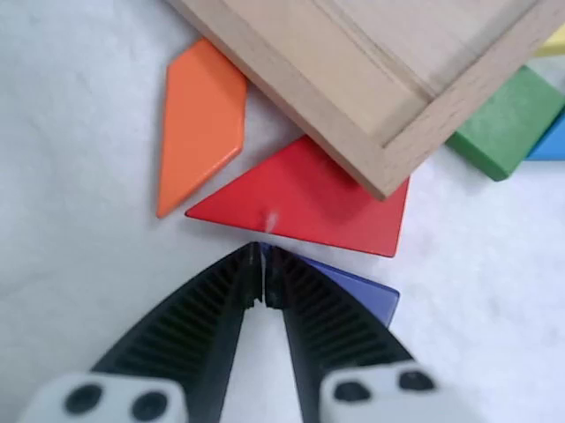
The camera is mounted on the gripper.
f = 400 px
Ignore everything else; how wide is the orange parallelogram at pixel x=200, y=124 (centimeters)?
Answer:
2.7 centimeters
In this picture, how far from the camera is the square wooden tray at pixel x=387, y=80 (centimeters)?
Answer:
13.2 centimeters
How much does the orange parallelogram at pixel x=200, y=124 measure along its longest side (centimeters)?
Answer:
5.0 centimeters
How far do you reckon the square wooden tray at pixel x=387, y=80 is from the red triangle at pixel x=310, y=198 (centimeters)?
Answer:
4.6 centimeters
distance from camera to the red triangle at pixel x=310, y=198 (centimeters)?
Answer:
13.6 centimeters
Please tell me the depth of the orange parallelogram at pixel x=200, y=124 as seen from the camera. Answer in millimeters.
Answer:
135 millimeters
